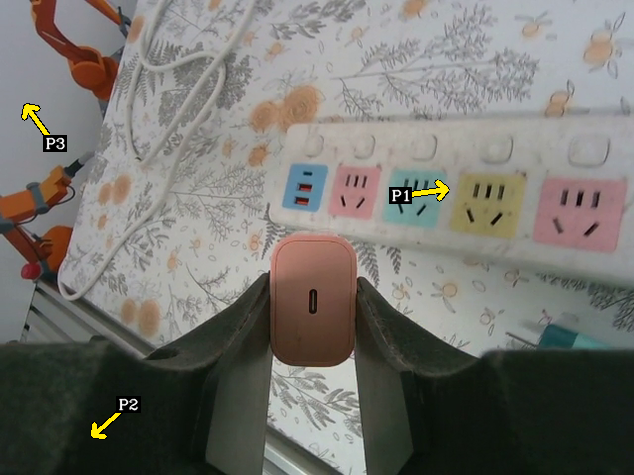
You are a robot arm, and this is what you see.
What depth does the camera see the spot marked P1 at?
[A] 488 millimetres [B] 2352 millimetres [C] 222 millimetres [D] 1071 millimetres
[C]
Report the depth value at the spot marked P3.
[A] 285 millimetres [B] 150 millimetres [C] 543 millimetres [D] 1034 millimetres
[C]
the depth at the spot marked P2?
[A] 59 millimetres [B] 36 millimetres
[B]
